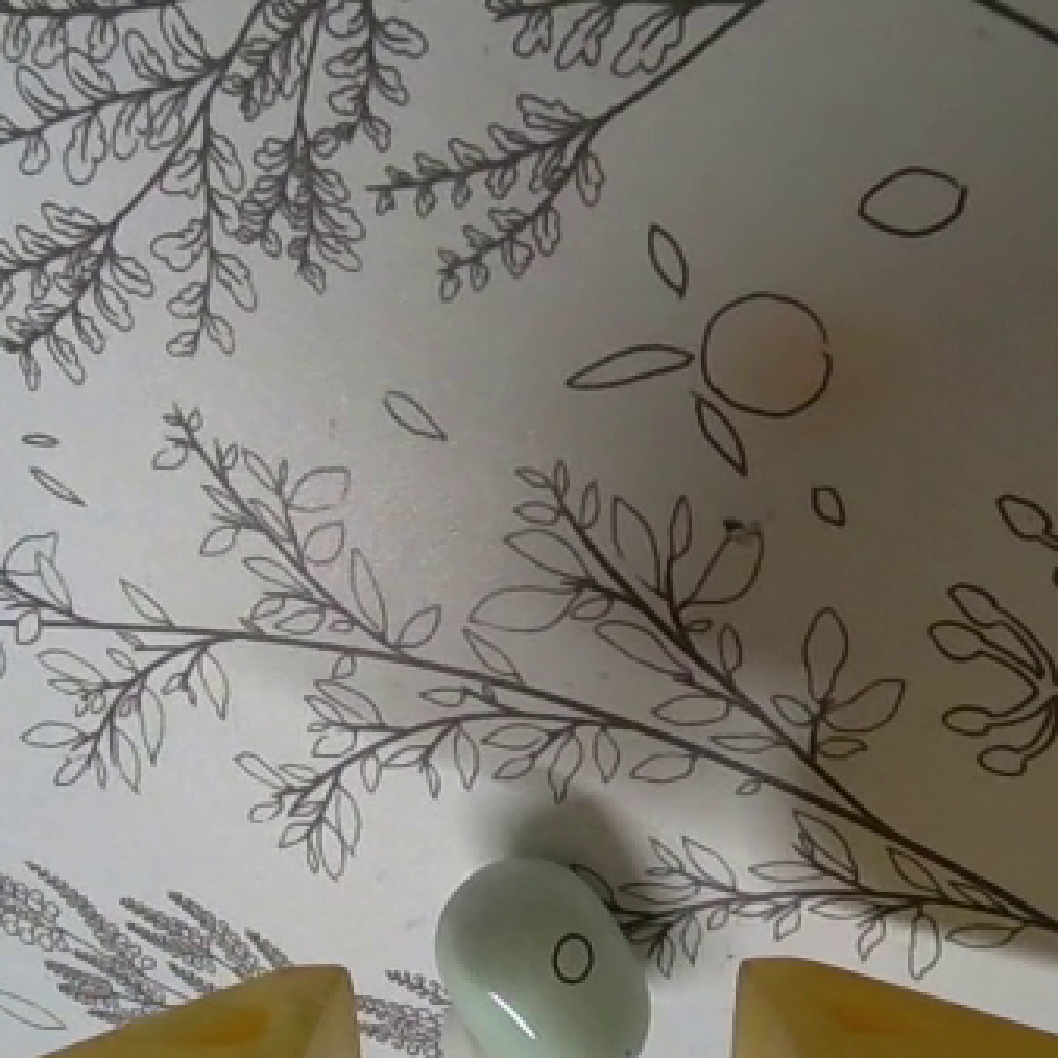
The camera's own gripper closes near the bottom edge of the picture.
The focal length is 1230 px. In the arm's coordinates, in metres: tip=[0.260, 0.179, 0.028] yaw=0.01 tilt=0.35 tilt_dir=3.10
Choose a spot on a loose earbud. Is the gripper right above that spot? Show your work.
Loose earbud: at (539, 971)
Spot straight below the gripper: (576, 954)
Gap right in the picture: about -0.003 m
Gap up in the picture: about -0.001 m
Picture right, in the arm's axes = (cos(yaw), sin(yaw)) = (cos(0.01), sin(0.01)) = (1.000, 0.010)
Picture up, in the arm's axes = (-sin(yaw), cos(yaw)) = (-0.010, 1.000)
Move = gap right * picture right + gap up * picture up = -0.003 * (1.000, 0.010) + (-0.001) * (-0.010, 1.000) = (-0.003, -0.001) m
Goal = tip + move = (0.260, 0.179) + (-0.003, -0.001) = (0.257, 0.178) m
Length of the move = sqrt((-0.003)^2 + (-0.001)^2) = 0.003 m
Lined up (within 0.02 m)? 0.003 < 0.02, so yes
